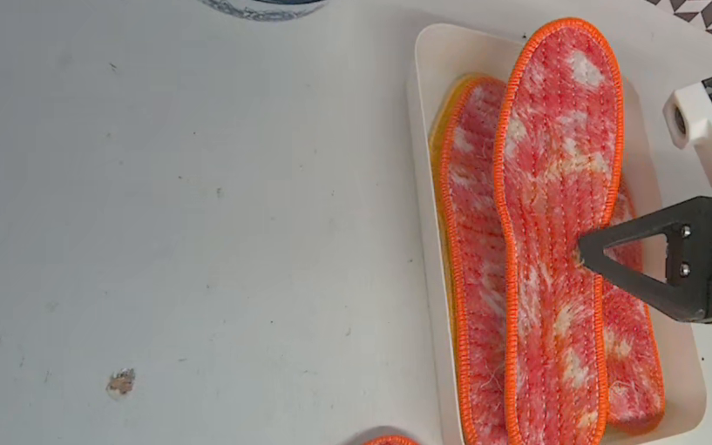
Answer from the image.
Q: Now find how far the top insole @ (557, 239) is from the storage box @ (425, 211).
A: Roughly 8.8 centimetres
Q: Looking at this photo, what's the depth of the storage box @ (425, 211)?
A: Roughly 38.9 centimetres
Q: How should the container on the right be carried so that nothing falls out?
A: Keep it level, supported on both sides
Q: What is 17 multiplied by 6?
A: 102
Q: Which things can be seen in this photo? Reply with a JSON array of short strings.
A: ["red and white mottled insoles with orange edging", "off-white plastic tray", "black gripper jaw", "pale grey tabletop", "partly visible round blue-grey object", "partly visible white object with a dark hole"]
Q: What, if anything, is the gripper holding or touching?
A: A mottled red insole with orange edging
